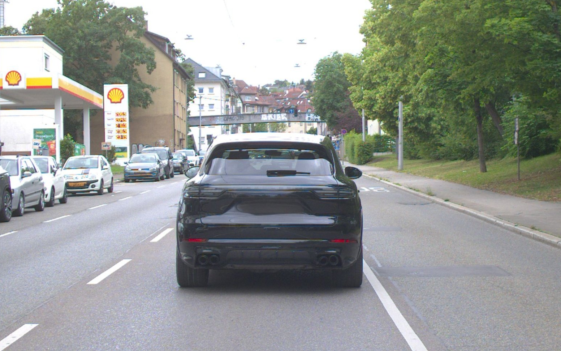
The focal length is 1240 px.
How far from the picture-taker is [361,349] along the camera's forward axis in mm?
9349

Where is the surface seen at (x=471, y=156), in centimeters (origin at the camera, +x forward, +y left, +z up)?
(6155, -954, 93)

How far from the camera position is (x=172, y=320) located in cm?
1104

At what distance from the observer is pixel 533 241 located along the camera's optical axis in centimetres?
2022

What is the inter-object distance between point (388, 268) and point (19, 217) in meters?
14.0

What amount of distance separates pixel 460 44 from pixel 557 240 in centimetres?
2327

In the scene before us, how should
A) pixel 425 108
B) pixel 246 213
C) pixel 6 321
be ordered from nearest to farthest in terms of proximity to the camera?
1. pixel 6 321
2. pixel 246 213
3. pixel 425 108

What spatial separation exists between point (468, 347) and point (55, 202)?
2478 centimetres

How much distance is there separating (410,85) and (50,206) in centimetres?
3209

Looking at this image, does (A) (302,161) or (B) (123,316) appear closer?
(B) (123,316)

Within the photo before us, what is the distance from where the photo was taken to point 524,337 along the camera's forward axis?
1005 centimetres

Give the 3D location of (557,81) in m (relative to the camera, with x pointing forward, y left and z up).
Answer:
(34.90, -7.85, 2.63)

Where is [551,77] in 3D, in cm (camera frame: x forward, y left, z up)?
(3495, -767, 275)

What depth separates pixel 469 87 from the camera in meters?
45.4

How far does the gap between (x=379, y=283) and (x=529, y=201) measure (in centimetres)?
1678

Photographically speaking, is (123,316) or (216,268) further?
(216,268)

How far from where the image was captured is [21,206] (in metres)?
28.2

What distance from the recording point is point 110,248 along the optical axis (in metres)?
18.9

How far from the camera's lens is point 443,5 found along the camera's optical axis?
34.8 meters

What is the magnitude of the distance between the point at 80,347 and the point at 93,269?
6295 mm

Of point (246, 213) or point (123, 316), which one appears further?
point (246, 213)

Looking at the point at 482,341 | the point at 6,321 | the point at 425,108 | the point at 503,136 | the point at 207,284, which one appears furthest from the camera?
the point at 425,108

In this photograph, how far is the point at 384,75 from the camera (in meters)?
74.2
